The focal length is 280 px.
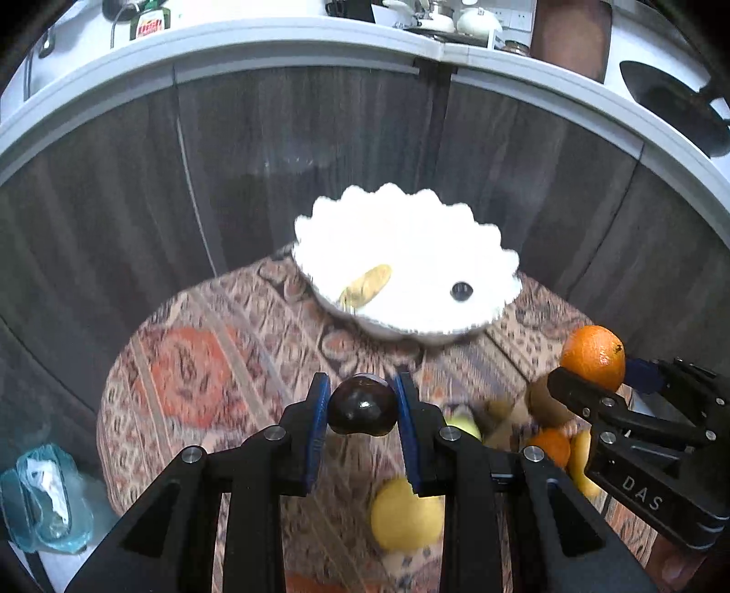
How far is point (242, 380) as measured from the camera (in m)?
0.256

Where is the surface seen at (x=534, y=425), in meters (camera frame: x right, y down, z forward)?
(0.184, 0.124, 0.241)

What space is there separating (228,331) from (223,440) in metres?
0.126

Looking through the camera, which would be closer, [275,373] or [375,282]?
[275,373]

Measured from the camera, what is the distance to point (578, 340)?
0.408ft

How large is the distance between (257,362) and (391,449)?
0.157 meters

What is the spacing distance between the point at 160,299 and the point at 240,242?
164 mm

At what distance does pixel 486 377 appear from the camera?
282 millimetres

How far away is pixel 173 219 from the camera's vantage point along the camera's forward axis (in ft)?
1.016

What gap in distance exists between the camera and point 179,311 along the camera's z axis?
302 mm

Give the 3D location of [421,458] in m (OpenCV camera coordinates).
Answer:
(0.017, 0.041, 0.069)

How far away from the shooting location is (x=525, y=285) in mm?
386

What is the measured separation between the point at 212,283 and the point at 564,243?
53.0 centimetres

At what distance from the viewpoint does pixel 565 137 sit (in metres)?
0.269

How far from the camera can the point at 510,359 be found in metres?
0.298

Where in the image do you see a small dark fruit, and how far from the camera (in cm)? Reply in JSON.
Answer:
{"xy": [363, 408], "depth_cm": 10.6}

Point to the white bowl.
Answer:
[479,315]

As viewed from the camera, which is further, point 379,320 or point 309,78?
point 309,78

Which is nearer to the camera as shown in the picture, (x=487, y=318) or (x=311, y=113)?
(x=487, y=318)
